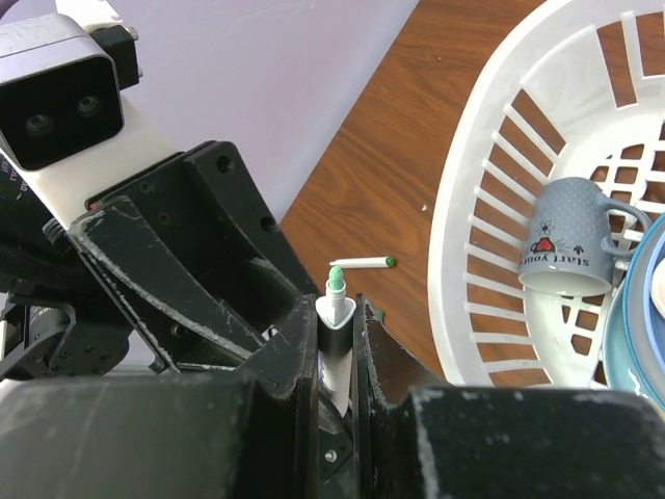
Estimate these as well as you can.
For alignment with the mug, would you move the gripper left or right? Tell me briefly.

Right, as far as I can tell.

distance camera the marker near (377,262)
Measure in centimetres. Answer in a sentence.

It's 51.6 centimetres away.

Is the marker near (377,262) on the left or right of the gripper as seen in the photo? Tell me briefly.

Confirmed: right.

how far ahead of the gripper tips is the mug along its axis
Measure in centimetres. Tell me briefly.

Roughly 11.8 centimetres.

